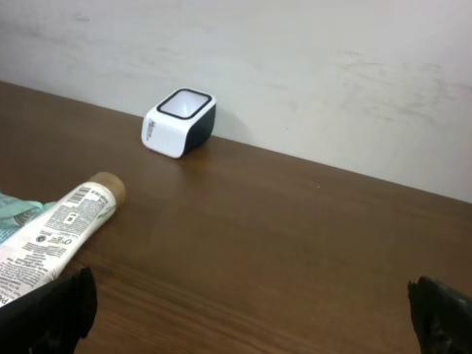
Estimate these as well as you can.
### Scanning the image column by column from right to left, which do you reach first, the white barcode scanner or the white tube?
the white barcode scanner

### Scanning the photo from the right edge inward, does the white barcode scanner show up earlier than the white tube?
yes

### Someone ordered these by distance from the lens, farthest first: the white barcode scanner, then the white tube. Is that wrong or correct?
correct

